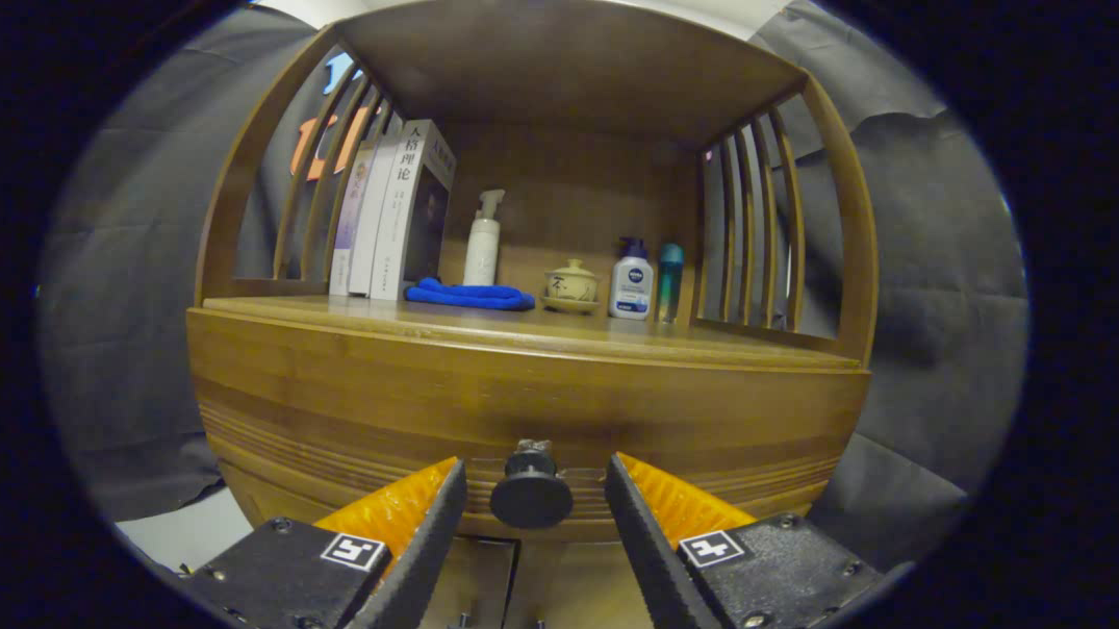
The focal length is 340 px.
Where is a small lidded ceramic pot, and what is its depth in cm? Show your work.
Location: (571, 285)
Opposite edges: (546, 283), (596, 287)
Size in the image = sqrt((596 - 546)^2 + (287 - 283)^2) = 50 px
True size ≈ 6.8 cm
Depth = focal length * true size / size in the image = 340 * 6.8 / 50 = 46.2 cm
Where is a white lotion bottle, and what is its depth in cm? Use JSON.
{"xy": [633, 282], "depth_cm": 47.9}
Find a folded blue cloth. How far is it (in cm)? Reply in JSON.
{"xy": [472, 294], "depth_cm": 36.4}
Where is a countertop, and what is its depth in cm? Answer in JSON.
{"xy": [591, 341], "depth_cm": 17.4}
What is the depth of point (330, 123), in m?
0.719
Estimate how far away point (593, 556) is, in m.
0.172
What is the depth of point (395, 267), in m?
0.348
